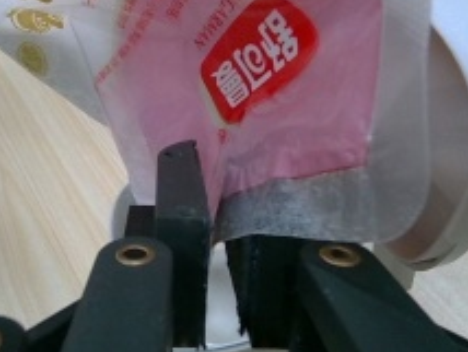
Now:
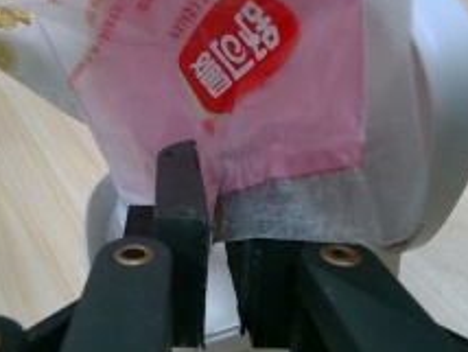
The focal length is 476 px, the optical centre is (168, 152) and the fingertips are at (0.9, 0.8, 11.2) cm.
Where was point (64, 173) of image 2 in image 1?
[76, 173]
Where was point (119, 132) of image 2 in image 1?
[138, 136]
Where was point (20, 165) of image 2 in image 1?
[32, 163]
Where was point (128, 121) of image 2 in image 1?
[147, 125]
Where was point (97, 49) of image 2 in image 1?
[123, 53]
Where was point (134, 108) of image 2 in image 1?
[154, 113]
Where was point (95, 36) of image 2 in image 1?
[123, 41]
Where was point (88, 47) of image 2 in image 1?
[116, 51]
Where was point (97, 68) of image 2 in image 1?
[122, 73]
